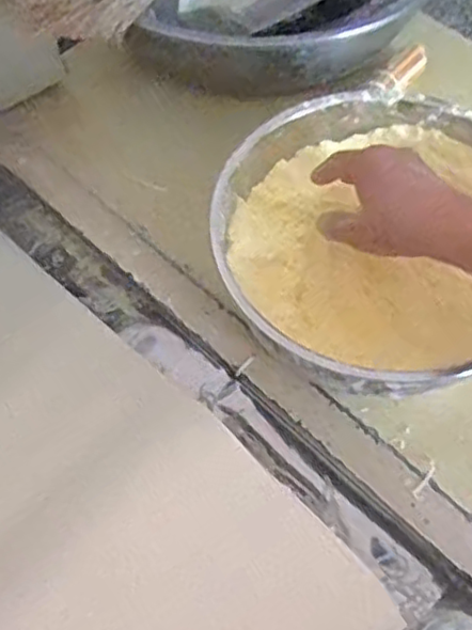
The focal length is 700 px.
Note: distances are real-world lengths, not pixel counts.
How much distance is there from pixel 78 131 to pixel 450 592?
20.15 inches

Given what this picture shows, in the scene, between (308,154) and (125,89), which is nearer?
(308,154)

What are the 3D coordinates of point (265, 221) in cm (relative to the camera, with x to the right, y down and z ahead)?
(2.3, -7.4, 56.7)

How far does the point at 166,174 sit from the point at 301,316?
7.82 inches

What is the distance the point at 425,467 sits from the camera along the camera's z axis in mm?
508

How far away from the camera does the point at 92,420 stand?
53.3 cm

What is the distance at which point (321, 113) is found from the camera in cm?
57.8

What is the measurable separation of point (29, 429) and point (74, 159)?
0.861ft

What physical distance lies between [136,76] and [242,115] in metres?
0.120

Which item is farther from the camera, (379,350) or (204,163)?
(204,163)

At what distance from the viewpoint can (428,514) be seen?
0.483 meters

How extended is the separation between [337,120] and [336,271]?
0.411 feet

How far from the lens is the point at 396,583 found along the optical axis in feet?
1.694

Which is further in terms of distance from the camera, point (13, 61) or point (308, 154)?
point (13, 61)

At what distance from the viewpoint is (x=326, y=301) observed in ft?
1.814

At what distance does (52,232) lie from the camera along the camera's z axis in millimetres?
673

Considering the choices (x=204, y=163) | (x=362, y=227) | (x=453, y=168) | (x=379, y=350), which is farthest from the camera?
(x=204, y=163)

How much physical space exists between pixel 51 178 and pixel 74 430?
24.2 centimetres

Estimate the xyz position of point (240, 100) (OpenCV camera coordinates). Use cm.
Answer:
(0.4, -19.7, 66.4)

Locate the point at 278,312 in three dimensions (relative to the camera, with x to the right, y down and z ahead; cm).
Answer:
(3.3, -0.2, 54.5)

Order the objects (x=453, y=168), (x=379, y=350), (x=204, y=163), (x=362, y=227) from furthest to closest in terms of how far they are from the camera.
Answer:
(x=204, y=163) > (x=453, y=168) > (x=379, y=350) > (x=362, y=227)

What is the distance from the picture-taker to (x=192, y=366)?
0.612m

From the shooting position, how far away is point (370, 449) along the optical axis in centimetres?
50.9
